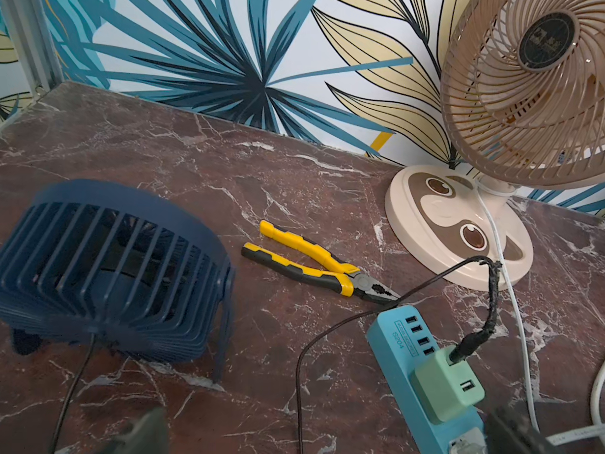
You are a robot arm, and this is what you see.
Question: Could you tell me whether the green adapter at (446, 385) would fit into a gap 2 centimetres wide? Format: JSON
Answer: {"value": false}

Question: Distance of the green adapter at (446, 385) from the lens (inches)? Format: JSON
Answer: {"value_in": 9.8}

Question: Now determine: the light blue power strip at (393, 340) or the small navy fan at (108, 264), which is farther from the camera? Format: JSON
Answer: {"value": "light blue power strip"}

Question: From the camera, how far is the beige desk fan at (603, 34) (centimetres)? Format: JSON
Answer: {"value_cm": 27.5}

